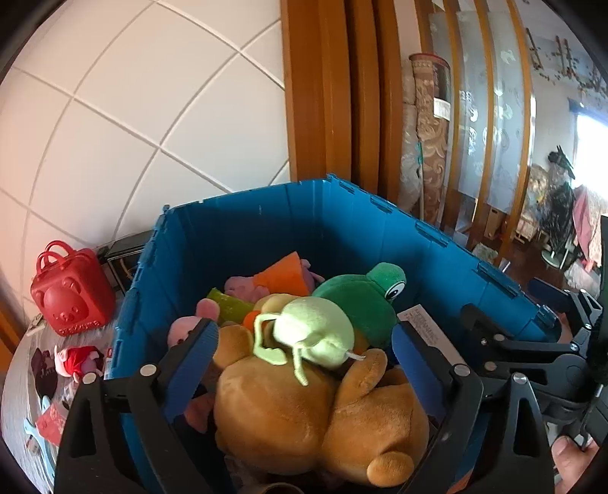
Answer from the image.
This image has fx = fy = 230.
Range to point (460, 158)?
Roughly 100 centimetres.
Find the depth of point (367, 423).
That's 12 centimetres.
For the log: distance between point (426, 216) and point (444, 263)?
Around 93 centimetres, point to point.
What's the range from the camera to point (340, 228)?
Close to 52 centimetres.
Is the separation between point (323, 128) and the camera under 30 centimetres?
nope
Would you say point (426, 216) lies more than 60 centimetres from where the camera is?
yep
